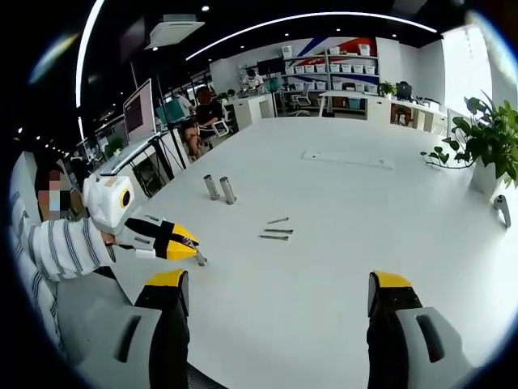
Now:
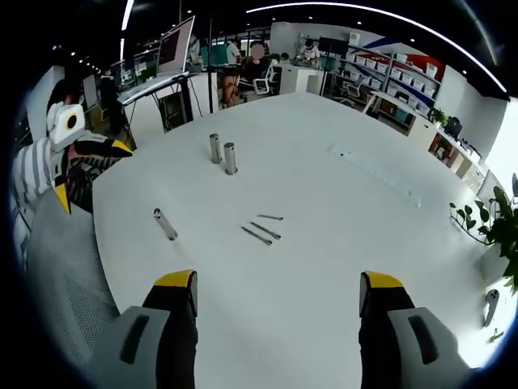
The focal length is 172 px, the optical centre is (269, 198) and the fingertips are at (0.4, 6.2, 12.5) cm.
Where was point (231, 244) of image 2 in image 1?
[256, 250]
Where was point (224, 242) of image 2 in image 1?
[250, 251]
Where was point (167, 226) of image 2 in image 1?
[198, 253]
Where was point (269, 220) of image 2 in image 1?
[279, 223]
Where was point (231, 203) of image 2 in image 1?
[242, 222]
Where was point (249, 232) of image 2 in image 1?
[267, 236]
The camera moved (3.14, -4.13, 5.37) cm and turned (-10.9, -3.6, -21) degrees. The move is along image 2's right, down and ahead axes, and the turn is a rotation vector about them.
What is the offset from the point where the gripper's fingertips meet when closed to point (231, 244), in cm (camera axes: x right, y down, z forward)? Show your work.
In image 1: (256, 250)
Lens distortion: small
Corrected for the turn = (256, 250) rotated by (10.9, 3.6, 21) degrees = (256, 211)
Shift in y = 211 - 244 = -33 px
Pixels from centre = 211 - 198 = 13 px
Depth = (focal length * move down - pixels from centre * move ahead) / shift = (172 * (-4.13) - 13 * 5.37) / (-33) = (-710.36 - 69.81) / (-33) = -780.17 / (-33) = 23.6 cm
Right of the camera ~ -5.5 cm
Down from the camera ~ 6.6 cm
From the fingertips = (right, down, depth) - fingertips = (-5.5, 6.6, 23.6) - (0.4, 6.2, 12.5) = (-5.9, 0.4, 11.1) cm
Between the fingers? no
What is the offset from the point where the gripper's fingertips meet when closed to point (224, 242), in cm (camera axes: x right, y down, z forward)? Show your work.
In image 1: (250, 251)
Lens distortion: small
Corrected for the turn = (250, 251) rotated by (10.9, 3.6, 21) degrees = (250, 209)
Shift in y = 209 - 242 = -33 px
Pixels from centre = 209 - 198 = 11 px
Depth = (focal length * move down - pixels from centre * move ahead) / shift = (172 * (-4.13) - 11 * 5.37) / (-33) = (-710.36 - 59.07) / (-33) = -769.43 / (-33) = 23.3 cm
Right of the camera ~ -6.4 cm
Down from the camera ~ 6.3 cm
From the fingertips = (right, down, depth) - fingertips = (-6.4, 6.3, 23.3) - (0.4, 6.2, 12.5) = (-6.8, 0.1, 10.8) cm
Between the fingers? no
